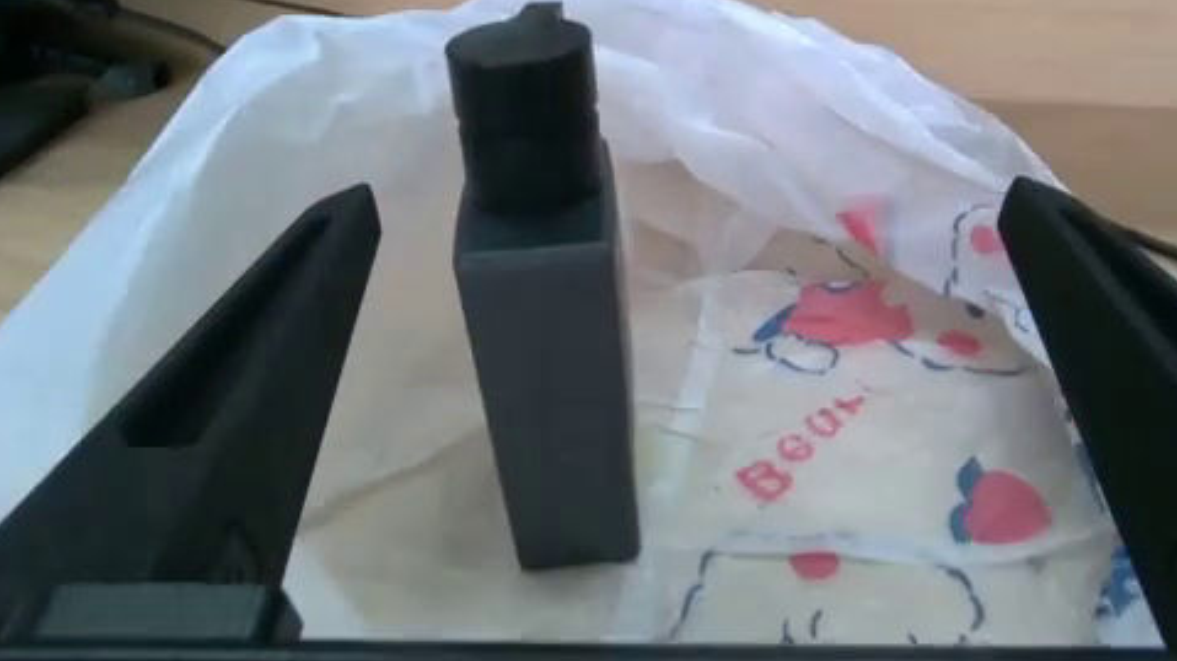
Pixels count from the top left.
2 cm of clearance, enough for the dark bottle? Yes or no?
No.
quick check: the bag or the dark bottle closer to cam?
dark bottle
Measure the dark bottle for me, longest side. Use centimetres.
14.1
